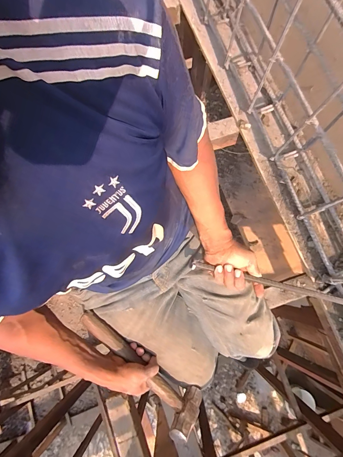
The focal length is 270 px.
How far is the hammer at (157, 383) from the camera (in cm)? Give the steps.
Edge pixels: (86, 310), (187, 440)
Real span parallel to the image plane ≈ 34.0 cm
Apparent span = √((187 - 86)² + (440 - 310)²) = 165 px
Depth = focal length × real span / apparent span = 270 × 34.0 / 165 = 55.6 cm
